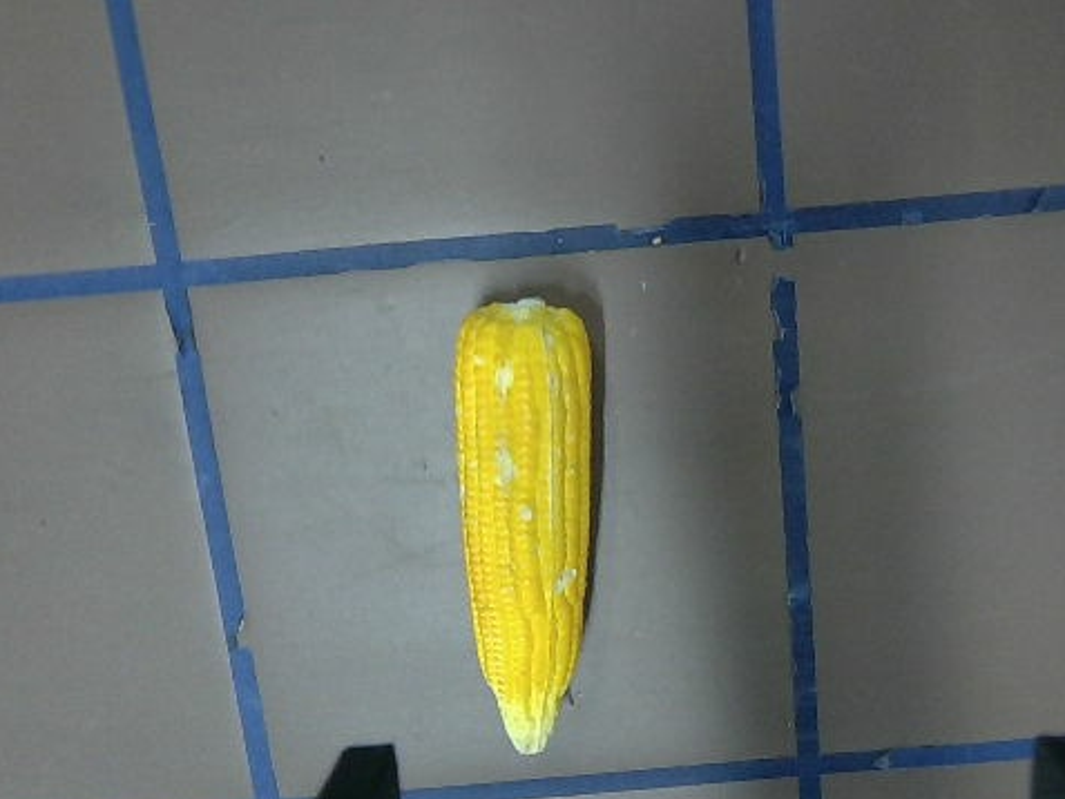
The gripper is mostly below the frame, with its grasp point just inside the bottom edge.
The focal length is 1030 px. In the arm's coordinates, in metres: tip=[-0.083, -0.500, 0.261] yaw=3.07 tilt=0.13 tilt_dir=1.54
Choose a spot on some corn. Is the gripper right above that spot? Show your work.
Corn: at (528, 525)
Spot straight below the gripper: (653, 382)
Offset right in the picture: about -0.050 m
Offset up in the picture: about -0.047 m
Picture right, in the arm's axes = (cos(yaw), sin(yaw)) = (cos(3.07), sin(3.07)) = (-0.997, 0.072)
Picture up, in the arm's axes = (-sin(yaw), cos(yaw)) = (-0.072, -0.997)
Move = offset right * picture right + offset up * picture up = -0.050 * (-0.997, 0.072) + (-0.047) * (-0.072, -0.997) = (0.053, 0.043) m
Target = tip + move = (-0.083, -0.500) + (0.053, 0.043) = (-0.030, -0.457) m
Length of the move = sqrt(0.053^2 + 0.043^2) = 0.068 m
Lined up (within 0.02 m)? 0.068 >= 0.02, so no
